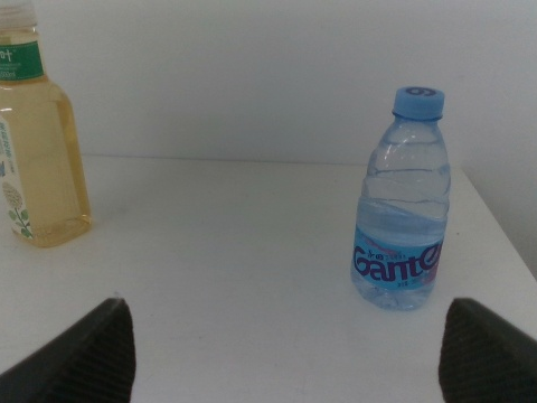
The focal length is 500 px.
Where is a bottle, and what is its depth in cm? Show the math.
Location: (402, 208)
Edges: (389, 308), (418, 87)
Size in pixels = √((418 − 389)² + (308 − 87)²) = 223 px
Actual size ≈ 16.2 cm
Depth = focal length × actual size ÷ size in pixels = 500 × 16.2 ÷ 223 = 36.3 cm
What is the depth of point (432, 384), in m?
0.323
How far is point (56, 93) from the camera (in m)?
0.413
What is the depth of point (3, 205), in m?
0.523
